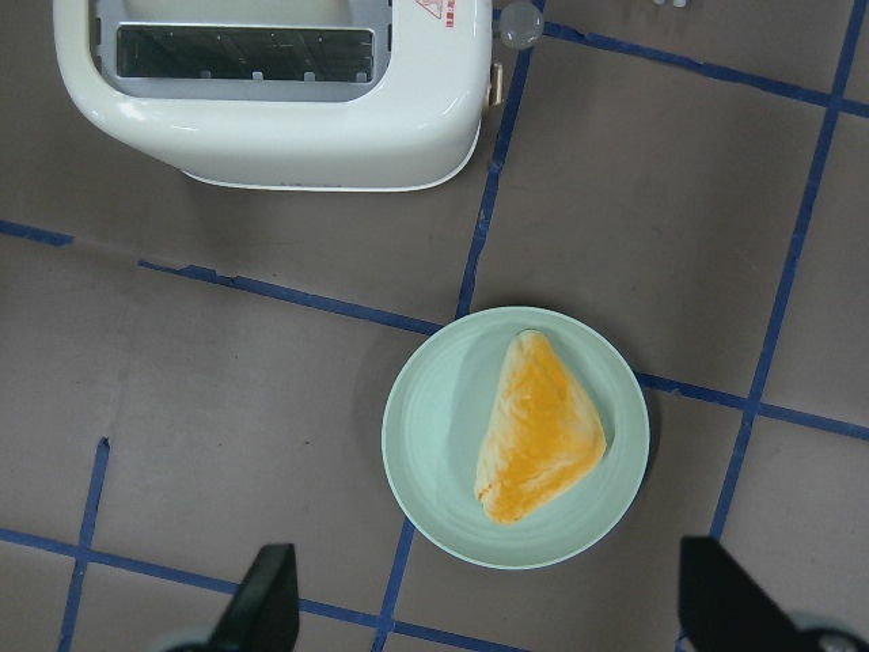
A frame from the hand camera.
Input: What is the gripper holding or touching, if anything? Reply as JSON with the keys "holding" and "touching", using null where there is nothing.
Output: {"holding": null, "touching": null}
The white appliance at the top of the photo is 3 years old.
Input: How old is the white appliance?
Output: 3 years old
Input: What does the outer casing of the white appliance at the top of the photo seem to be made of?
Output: It seems to be made of smooth, glossy plastic or painted metal.
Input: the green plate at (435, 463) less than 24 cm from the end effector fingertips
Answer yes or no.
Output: no
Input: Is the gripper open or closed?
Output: The gripper is open, with its two dark fingers wide apart.
